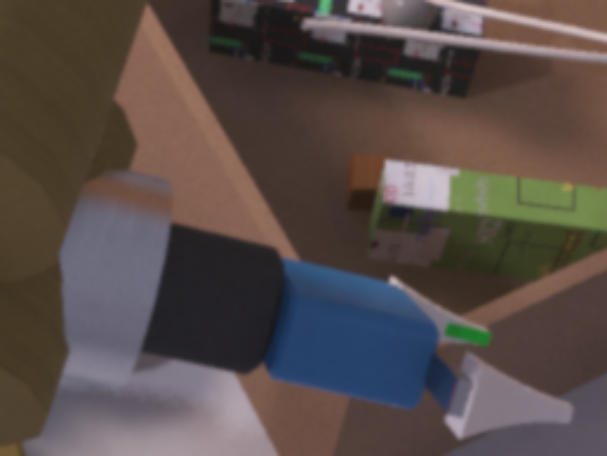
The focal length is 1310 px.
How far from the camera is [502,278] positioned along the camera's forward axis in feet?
3.208

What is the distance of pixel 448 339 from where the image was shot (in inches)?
22.20

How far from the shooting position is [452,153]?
1.030m

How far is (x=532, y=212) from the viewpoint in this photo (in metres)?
0.910

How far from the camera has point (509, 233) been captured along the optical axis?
0.925 m

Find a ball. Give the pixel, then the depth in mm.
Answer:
(408, 5), 959 mm

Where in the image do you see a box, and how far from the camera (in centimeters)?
(492, 222), 91.3 centimeters

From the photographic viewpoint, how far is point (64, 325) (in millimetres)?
448

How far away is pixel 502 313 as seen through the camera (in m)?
0.717

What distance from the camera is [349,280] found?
51.5 centimetres
